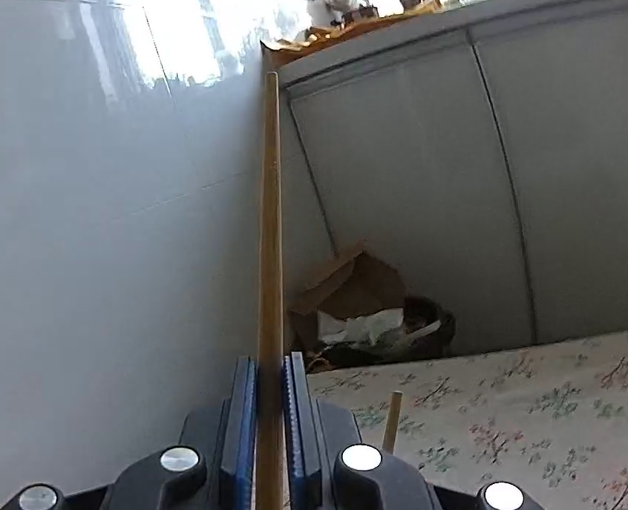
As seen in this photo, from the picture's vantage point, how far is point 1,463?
0.313 metres

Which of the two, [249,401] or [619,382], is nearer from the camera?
[249,401]

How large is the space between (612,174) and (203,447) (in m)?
0.876

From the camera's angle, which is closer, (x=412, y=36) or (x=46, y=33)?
(x=46, y=33)

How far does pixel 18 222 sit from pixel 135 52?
312 mm

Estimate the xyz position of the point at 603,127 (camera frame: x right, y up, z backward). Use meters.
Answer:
(0.536, 0.231, -0.693)

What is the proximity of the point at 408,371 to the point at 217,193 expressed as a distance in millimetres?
378

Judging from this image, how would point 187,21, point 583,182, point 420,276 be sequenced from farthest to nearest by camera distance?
point 420,276, point 583,182, point 187,21

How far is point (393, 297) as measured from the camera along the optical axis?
0.783 meters

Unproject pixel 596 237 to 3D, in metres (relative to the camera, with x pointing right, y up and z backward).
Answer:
(0.546, 0.033, -0.760)

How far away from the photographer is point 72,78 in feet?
1.505

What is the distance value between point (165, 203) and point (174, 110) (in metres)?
0.147

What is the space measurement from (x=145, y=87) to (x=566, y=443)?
2.109 ft

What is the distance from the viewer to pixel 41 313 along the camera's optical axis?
1.282 feet

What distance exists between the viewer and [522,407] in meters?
0.394

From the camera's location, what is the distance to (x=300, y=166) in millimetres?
929

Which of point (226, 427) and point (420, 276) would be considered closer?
point (226, 427)

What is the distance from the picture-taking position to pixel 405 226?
0.914 meters

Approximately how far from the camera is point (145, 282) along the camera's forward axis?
52.4 centimetres

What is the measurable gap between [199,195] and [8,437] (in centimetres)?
41.9

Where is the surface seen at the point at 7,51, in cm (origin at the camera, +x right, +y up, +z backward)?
(-32.6, 22.4, -37.7)

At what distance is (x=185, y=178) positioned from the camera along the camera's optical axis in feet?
2.025

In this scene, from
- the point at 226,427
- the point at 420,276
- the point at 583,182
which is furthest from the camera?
the point at 420,276
